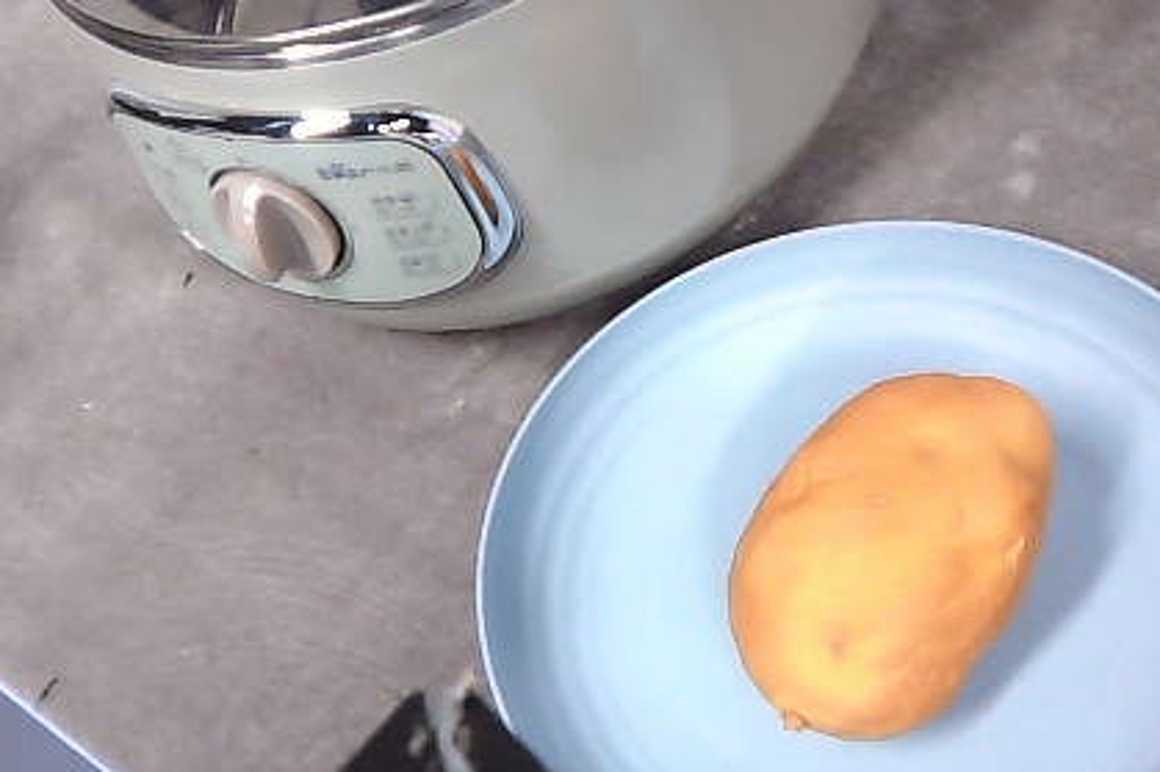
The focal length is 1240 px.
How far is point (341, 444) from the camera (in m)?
0.408
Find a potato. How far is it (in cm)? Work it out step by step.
Pixel: (895, 549)
Edge pixels: (784, 722), (998, 379)
Size in the image = √((998 - 784)² + (722 - 379)²) = 404 px
Real size ≈ 9.4 cm
Depth = focal length · real size / size in the image = 1240 · 9.4 / 404 = 28.9 cm
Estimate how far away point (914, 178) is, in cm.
38.2
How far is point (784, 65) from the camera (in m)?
0.334
